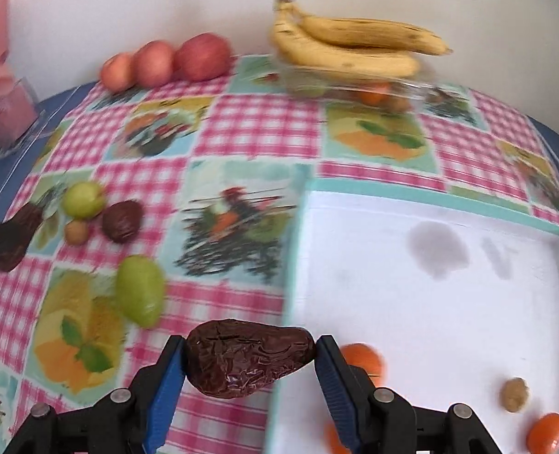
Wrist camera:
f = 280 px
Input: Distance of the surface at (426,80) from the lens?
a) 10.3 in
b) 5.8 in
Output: a) 10.3 in
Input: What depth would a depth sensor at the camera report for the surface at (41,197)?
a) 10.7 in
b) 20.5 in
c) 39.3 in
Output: a) 10.7 in
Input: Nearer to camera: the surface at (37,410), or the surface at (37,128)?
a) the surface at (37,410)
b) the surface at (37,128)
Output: a) the surface at (37,410)
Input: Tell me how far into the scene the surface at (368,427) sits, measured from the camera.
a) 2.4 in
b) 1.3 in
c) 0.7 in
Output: a) 2.4 in
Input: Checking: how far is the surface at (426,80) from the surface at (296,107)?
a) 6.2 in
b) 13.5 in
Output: a) 6.2 in
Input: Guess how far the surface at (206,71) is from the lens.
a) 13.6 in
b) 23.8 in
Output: a) 13.6 in
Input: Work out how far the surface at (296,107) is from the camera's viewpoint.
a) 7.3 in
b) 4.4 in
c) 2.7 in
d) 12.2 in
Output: d) 12.2 in
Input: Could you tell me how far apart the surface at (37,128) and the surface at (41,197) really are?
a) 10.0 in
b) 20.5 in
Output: a) 10.0 in
